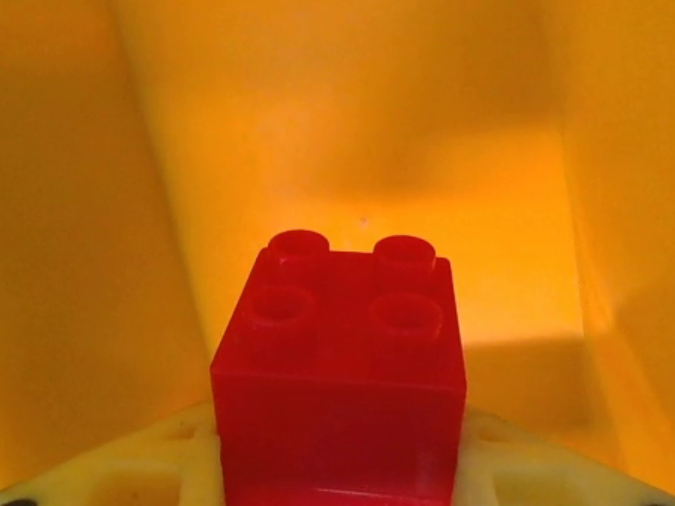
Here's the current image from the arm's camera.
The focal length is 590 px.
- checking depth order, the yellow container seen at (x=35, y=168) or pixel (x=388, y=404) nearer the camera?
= pixel (x=388, y=404)
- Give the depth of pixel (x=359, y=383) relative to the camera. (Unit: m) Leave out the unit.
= 0.069
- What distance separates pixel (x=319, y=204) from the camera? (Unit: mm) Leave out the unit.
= 143
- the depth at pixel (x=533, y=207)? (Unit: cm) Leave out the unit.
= 13.5
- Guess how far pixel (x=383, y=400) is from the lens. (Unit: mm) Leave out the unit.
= 69
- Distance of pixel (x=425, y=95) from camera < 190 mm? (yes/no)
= yes
